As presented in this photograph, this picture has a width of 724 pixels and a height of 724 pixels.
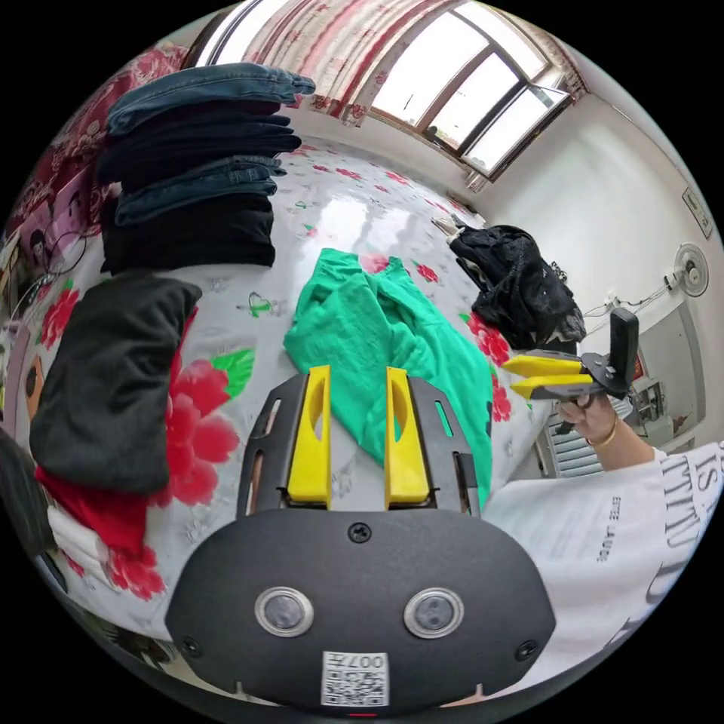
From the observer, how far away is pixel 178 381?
7.83 inches

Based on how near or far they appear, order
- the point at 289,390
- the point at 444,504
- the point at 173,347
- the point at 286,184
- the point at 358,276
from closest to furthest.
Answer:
the point at 444,504 → the point at 289,390 → the point at 173,347 → the point at 358,276 → the point at 286,184

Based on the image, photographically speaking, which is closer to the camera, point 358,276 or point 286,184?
point 358,276

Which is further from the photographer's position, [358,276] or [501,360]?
[501,360]

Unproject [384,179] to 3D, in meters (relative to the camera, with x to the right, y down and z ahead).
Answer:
(0.113, -1.041, 0.896)

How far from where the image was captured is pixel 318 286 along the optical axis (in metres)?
0.33

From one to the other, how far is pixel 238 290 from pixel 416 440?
1.097ft

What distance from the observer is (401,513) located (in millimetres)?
51

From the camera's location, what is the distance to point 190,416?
19.3 cm

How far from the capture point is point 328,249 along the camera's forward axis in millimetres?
401

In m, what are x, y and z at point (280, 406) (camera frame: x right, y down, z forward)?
(-0.037, 0.017, 0.090)

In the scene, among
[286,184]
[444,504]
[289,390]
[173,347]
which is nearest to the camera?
[444,504]

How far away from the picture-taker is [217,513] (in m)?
0.16

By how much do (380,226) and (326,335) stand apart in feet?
1.61

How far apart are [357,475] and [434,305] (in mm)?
417

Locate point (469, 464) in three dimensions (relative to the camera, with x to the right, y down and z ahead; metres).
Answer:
(0.040, 0.036, 0.070)

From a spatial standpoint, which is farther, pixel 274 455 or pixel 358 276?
pixel 358 276

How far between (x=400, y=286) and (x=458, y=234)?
2.112 ft

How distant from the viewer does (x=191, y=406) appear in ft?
0.65

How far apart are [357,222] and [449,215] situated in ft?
3.11

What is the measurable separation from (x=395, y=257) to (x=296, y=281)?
284 millimetres

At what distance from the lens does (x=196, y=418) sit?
0.20 metres

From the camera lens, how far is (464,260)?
71.4 centimetres
